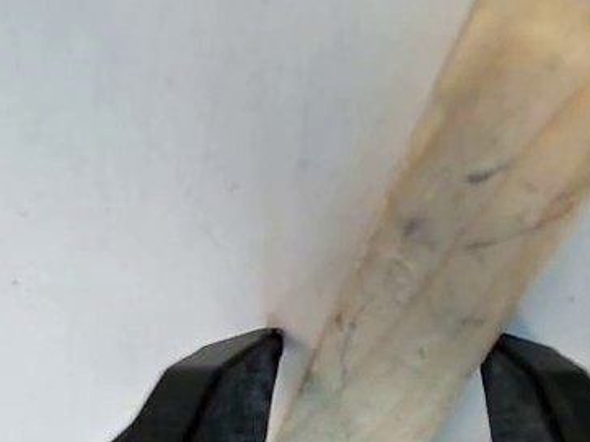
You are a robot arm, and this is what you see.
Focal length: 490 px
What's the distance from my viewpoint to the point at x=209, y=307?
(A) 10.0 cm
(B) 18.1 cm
A
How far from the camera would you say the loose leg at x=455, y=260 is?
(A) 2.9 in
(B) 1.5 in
A
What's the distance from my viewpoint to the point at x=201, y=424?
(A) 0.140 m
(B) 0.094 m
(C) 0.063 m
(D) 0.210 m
C
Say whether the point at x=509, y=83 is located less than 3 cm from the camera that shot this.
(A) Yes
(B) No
B
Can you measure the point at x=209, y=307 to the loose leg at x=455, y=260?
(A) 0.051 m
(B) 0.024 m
A
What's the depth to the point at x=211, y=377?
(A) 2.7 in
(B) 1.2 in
A
